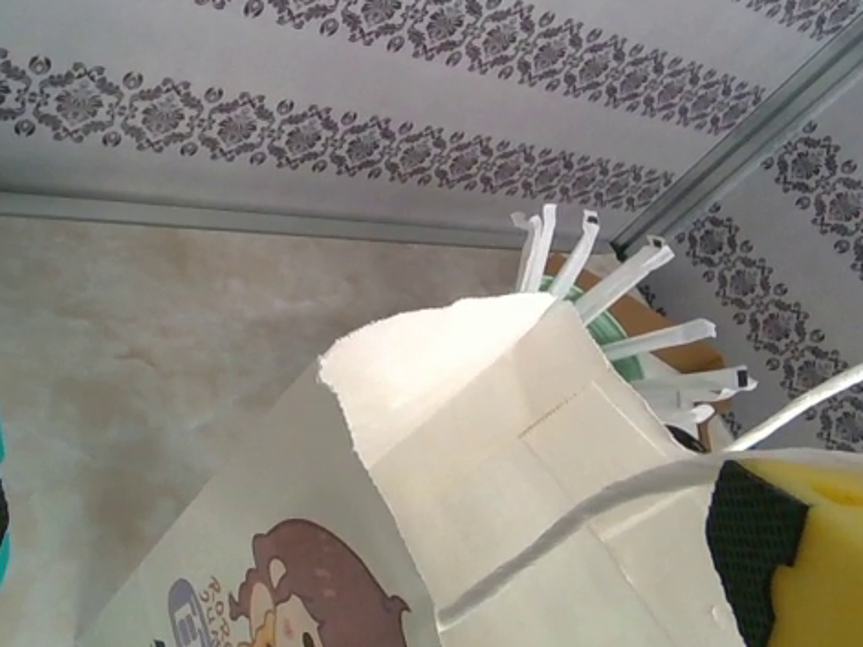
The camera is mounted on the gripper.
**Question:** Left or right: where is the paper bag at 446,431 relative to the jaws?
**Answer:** My answer: right.

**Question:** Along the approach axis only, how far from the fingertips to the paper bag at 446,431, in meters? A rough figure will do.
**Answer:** That'd be 0.14 meters.

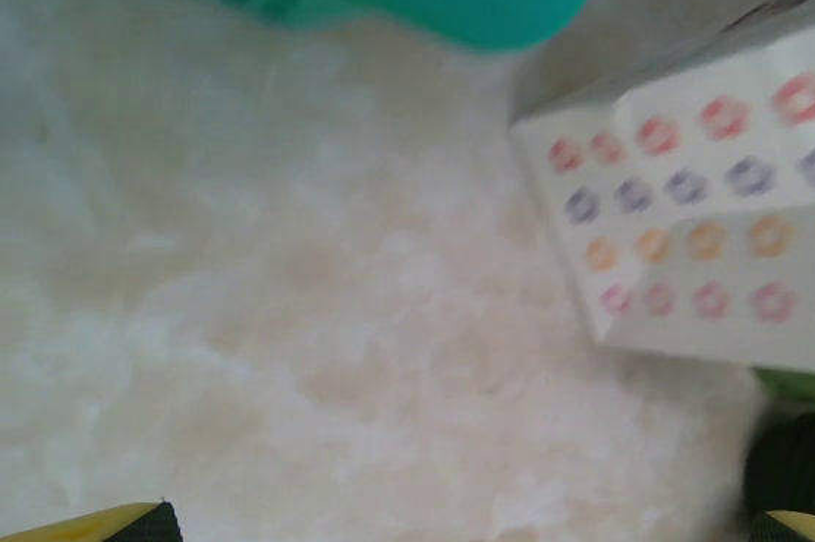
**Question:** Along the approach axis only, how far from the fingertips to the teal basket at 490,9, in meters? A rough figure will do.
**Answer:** That'd be 0.06 meters.

